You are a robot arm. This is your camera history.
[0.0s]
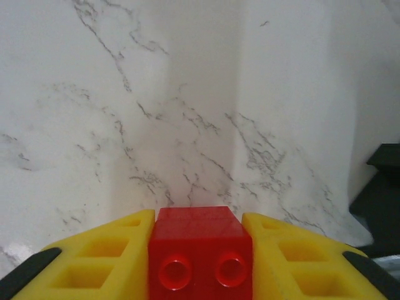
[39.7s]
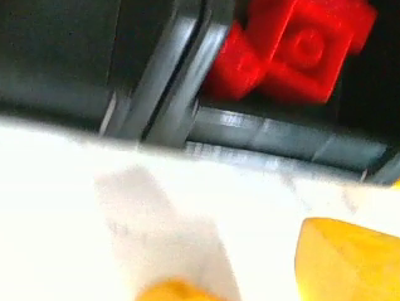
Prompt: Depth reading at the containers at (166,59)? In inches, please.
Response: 6.2 in.

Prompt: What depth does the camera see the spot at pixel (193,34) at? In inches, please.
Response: 6.1 in.

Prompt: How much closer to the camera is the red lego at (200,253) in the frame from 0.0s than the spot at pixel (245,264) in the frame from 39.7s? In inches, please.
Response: 6.7 in.

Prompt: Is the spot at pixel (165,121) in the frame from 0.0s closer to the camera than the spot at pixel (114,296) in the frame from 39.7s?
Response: Yes.

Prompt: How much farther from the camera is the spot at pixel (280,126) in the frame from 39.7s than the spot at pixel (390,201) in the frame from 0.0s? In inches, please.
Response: 3.4 in.

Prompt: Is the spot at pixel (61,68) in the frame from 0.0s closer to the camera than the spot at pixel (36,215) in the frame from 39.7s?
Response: Yes.

